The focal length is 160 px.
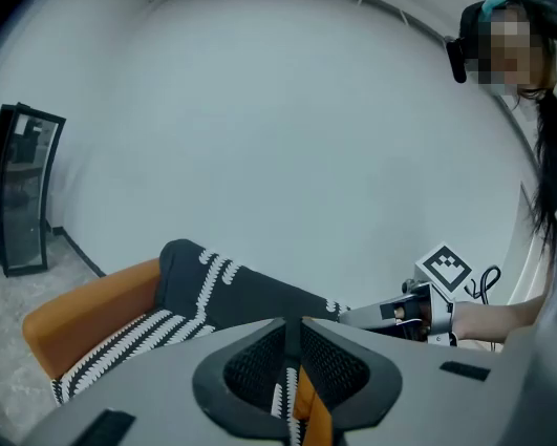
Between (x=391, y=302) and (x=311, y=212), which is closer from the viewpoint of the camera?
(x=391, y=302)

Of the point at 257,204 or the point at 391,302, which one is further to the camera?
the point at 257,204

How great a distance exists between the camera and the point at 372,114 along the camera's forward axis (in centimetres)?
60.0

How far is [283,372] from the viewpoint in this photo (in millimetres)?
467

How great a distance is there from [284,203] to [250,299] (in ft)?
1.403

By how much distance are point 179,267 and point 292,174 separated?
619 millimetres

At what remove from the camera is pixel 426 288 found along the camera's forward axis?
0.456ft

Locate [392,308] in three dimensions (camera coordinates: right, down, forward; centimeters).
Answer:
(13.9, 10.2, 14.7)

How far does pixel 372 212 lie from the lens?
0.619 metres

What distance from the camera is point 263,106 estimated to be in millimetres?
656

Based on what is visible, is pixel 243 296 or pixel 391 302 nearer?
pixel 391 302

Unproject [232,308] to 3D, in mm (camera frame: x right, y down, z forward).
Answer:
(-199, 349, 596)

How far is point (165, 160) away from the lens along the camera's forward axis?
0.714m

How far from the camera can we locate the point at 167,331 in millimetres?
463

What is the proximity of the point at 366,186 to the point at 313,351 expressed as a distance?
2.275 feet

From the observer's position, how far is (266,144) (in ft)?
2.170

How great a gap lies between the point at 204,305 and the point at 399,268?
903mm

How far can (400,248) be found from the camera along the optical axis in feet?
1.986

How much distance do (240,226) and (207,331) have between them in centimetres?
47.7

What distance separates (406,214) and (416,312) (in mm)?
641

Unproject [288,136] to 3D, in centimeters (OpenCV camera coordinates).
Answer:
(4.0, -37.4, 64.9)
